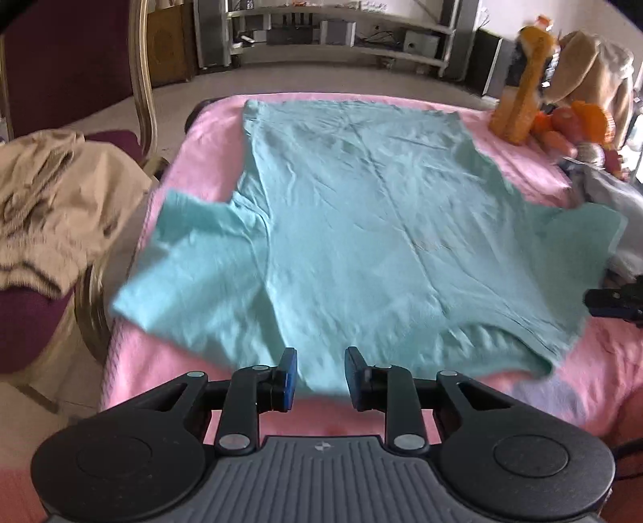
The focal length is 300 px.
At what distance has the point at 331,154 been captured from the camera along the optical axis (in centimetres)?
36.3

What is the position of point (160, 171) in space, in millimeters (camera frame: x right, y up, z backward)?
(-242, 165, -373)

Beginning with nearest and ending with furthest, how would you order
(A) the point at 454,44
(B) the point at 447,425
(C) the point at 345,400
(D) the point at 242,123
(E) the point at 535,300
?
1. (B) the point at 447,425
2. (C) the point at 345,400
3. (E) the point at 535,300
4. (D) the point at 242,123
5. (A) the point at 454,44

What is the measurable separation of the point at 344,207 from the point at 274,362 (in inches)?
6.96

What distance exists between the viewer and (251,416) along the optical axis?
0.071 metres

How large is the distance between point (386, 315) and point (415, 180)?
19.8cm

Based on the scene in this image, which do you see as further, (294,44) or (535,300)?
(294,44)

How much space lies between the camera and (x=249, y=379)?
9.2cm

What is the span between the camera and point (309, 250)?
0.266 metres

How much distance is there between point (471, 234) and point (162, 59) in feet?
7.670

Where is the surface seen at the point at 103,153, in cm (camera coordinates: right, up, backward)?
(-25.2, 14.9, -24.8)

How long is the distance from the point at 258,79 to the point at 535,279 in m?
2.039

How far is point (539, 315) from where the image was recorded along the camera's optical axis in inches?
9.38

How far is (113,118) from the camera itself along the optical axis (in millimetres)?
1371

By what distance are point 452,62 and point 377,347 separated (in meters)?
2.623

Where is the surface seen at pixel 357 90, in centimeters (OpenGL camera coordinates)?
(20.5, 117.8, -154.6)

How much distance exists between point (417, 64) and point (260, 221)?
8.315ft

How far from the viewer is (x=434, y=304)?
24.1 cm

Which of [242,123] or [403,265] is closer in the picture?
[403,265]

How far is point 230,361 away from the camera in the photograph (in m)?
0.198

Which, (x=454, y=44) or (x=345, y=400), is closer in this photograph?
(x=345, y=400)

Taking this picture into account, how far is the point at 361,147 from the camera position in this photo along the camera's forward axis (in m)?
0.378

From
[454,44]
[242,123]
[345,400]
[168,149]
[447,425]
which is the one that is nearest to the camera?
[447,425]
